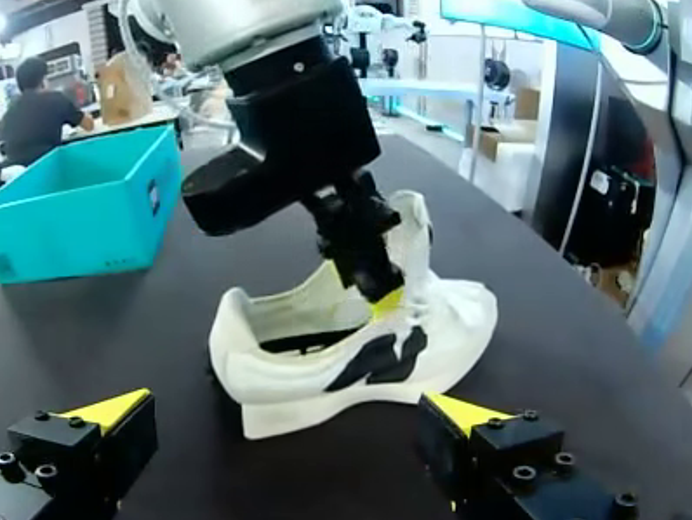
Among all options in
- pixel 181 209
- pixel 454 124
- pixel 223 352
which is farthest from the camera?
pixel 454 124

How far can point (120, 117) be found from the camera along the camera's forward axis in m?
1.717

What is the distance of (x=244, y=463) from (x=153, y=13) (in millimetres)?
327

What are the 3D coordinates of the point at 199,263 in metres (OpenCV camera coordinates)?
(-0.209, 0.005, 0.495)

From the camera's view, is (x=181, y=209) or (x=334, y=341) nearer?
(x=334, y=341)

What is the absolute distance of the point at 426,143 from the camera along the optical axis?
3.863 meters

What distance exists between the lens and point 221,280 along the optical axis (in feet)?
1.523

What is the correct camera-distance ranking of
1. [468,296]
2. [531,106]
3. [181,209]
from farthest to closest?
[531,106] > [181,209] > [468,296]

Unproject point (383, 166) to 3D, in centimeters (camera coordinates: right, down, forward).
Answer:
(9.3, -22.4, 86.4)

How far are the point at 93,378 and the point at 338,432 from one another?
0.257 meters

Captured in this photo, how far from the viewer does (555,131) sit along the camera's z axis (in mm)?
1710

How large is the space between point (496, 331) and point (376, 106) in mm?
5232

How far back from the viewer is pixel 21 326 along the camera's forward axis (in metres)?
0.345

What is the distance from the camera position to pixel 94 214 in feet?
1.339

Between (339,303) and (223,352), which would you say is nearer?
(223,352)

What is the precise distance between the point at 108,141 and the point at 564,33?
173.3 cm

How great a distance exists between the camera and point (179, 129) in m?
2.204

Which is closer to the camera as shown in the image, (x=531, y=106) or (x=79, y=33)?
(x=531, y=106)

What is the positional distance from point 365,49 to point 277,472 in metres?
3.345

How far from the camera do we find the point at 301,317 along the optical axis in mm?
322

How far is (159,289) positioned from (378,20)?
2984 mm

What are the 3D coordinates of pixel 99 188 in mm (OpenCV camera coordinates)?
(-314, -94, 392)

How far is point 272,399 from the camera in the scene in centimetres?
26.1
